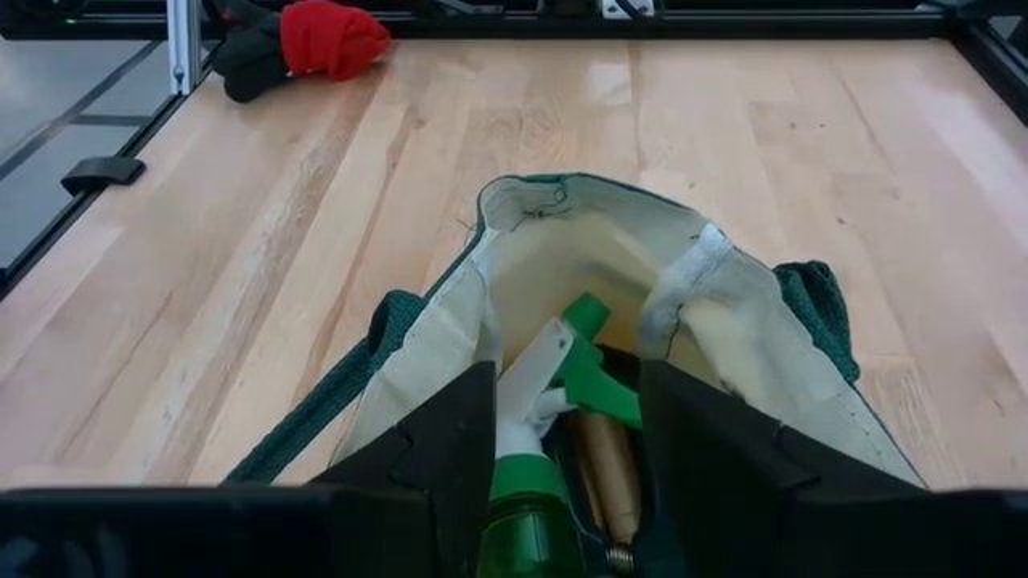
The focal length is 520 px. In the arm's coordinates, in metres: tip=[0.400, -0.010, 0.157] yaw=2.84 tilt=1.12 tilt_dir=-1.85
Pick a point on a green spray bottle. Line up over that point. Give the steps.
Green spray bottle: at (538, 480)
Spot straight below the gripper: (561, 506)
Error right in the image ≈ -0.007 m
Error up in the image ≈ 0.008 m
Image right, in the arm's axes = (cos(yaw), sin(yaw)) = (cos(2.84), sin(2.84)) = (-0.955, 0.297)
Image up, in the arm's axes = (-sin(yaw), cos(yaw)) = (-0.297, -0.955)
Move = error right · image right + error up · image up = -0.007 · (-0.955, 0.297) + 0.008 · (-0.297, -0.955) = (0.004, -0.010) m
Goal = tip + move = (0.400, -0.010) + (0.004, -0.010) = (0.404, -0.020) m
Distance to move = √(0.004² + (-0.010)²) = 0.011 m
Lined up to begin with (within 0.02 m)? 0.011 < 0.02, so yes
